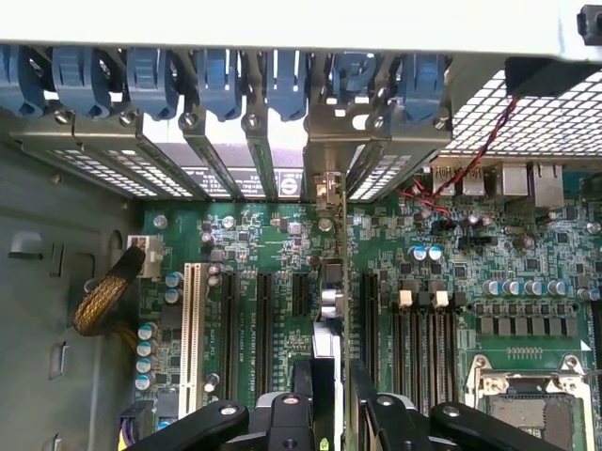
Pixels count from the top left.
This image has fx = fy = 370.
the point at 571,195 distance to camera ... 9 inches
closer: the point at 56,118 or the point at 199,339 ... the point at 56,118
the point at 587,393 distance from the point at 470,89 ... 8 inches
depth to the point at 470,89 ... 5 inches
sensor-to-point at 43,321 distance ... 6 inches
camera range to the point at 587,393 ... 9 inches
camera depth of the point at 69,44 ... 3 inches
